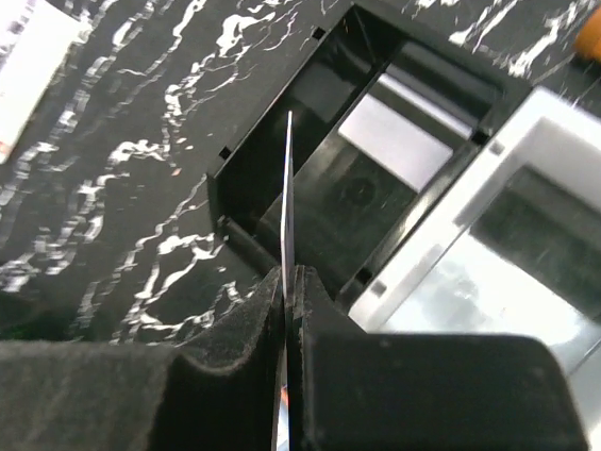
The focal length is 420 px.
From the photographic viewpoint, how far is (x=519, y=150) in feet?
0.684

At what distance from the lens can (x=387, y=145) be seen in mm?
294

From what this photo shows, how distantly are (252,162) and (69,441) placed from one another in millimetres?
248

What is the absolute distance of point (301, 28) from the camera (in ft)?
1.117

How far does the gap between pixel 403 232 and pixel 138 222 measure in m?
0.255

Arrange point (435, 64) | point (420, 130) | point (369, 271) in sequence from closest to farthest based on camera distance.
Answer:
point (369, 271), point (435, 64), point (420, 130)

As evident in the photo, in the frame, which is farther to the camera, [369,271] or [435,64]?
[435,64]

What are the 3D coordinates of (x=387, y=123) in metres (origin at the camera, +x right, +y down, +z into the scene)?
(0.062, -0.072, 0.296)

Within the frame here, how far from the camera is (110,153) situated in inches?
15.71

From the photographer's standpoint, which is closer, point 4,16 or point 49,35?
point 49,35

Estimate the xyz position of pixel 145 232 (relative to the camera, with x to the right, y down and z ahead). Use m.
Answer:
(-0.136, 0.006, 0.369)

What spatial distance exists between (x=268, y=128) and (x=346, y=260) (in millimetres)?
105

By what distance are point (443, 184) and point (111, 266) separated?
11.87 inches

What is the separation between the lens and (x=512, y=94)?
19.9 cm

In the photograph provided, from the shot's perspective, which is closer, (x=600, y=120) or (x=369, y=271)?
(x=369, y=271)

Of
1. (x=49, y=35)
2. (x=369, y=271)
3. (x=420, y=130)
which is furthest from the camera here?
(x=49, y=35)

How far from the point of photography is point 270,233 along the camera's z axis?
0.319 metres

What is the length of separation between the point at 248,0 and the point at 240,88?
0.270 feet

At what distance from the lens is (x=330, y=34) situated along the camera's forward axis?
239 millimetres

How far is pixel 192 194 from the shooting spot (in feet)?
1.169

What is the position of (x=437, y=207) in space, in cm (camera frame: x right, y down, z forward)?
(6.7, -0.9, 20.2)

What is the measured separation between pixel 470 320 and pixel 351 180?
0.405ft

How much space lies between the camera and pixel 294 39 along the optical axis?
341 millimetres
